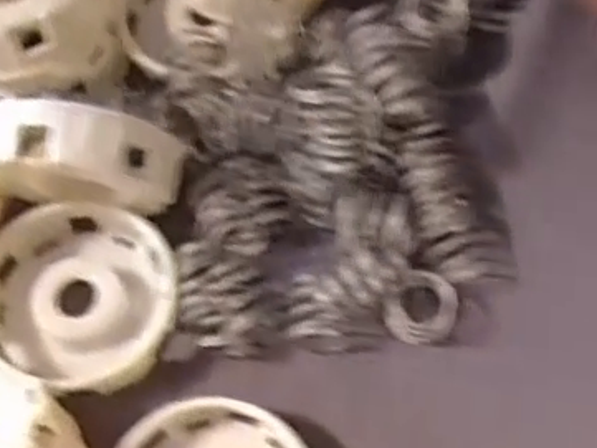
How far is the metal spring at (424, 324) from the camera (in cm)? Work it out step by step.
Opposite edges: (383, 307), (459, 307)
Actual span ≈ 2.7 cm
Apparent span = 459 - 383 = 76 px
Focal length ≈ 930 px
Depth = focal length * actual span / apparent span = 930 * 2.7 / 76 = 33.0 cm
